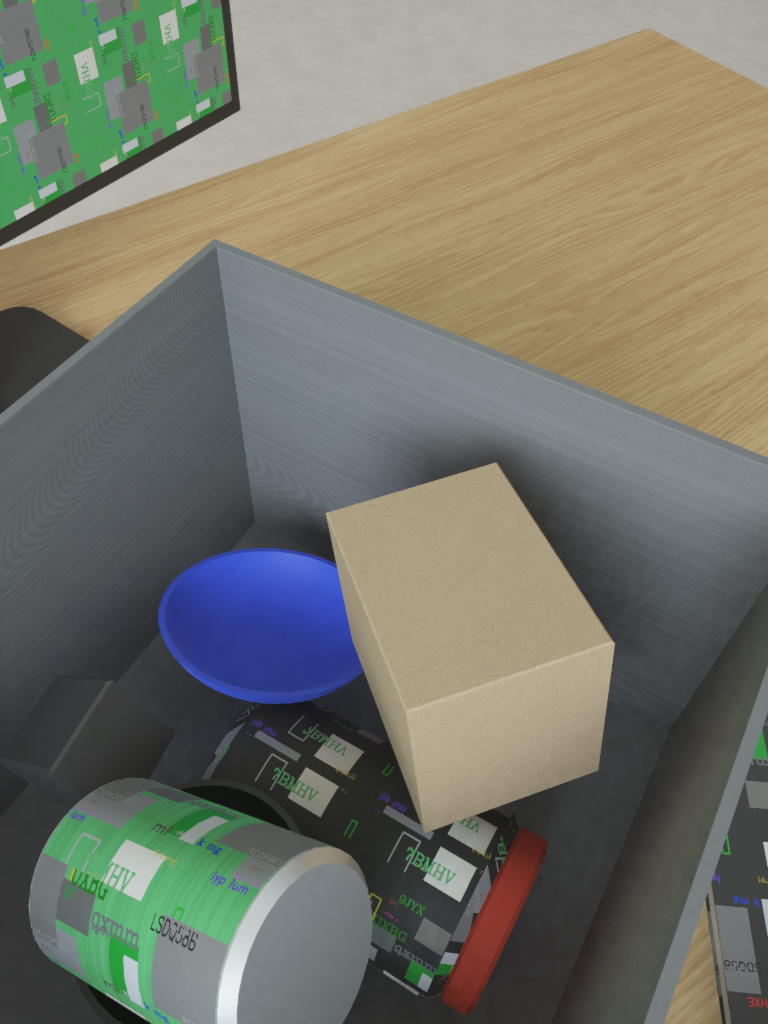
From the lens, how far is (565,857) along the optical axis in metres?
0.462

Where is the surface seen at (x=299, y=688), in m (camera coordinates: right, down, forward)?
(-0.041, 0.086, 0.429)

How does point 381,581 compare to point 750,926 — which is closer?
point 381,581

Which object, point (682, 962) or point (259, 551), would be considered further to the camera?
point (259, 551)

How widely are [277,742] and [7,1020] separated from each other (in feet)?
0.596

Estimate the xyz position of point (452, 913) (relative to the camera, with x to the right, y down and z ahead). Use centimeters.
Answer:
(2.8, 16.6, 36.4)

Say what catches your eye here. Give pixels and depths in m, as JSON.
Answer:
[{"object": "bowl", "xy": [261, 625], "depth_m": 0.464}, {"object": "jar", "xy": [409, 872], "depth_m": 0.371}]

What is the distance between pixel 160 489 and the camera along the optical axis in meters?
0.471

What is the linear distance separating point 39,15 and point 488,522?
42.3 cm

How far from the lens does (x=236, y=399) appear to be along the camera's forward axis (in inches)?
19.79

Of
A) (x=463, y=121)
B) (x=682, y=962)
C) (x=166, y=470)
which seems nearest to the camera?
(x=682, y=962)

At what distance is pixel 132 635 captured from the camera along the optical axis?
51.1 cm

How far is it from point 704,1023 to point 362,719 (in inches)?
8.83

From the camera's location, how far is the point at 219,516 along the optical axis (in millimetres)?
545

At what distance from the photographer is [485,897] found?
369 millimetres

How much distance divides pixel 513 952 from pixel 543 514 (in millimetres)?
216

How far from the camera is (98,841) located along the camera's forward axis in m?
0.318

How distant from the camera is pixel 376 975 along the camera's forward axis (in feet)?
1.395
